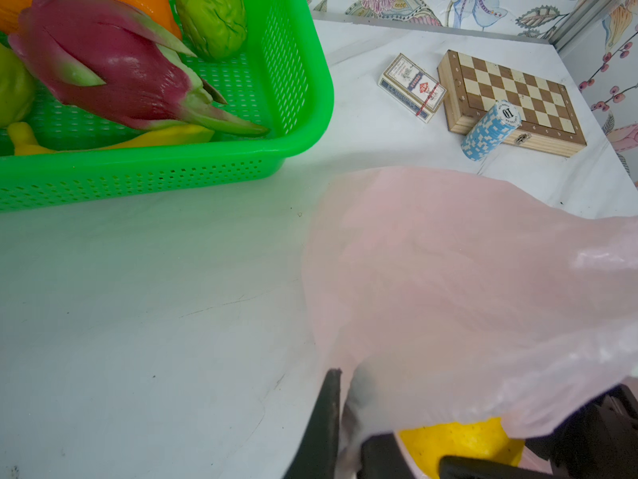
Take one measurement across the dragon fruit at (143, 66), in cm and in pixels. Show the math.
Physical size: about 8.0 cm
Edge pixels: (123, 125), (158, 24)
Size in the image = sqrt((158 - 123)^2 + (125 - 24)^2) = 107 px
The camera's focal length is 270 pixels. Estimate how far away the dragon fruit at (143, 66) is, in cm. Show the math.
Distance = focal length * physical size / size in the image = 270 * 8.0 / 107 = 20.2 cm
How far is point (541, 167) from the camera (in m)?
0.43
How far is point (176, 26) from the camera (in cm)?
27.1
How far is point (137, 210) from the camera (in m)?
0.24
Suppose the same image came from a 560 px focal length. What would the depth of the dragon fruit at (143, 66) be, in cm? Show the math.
Distance = focal length * physical size / size in the image = 560 * 8.0 / 107 = 41.9 cm
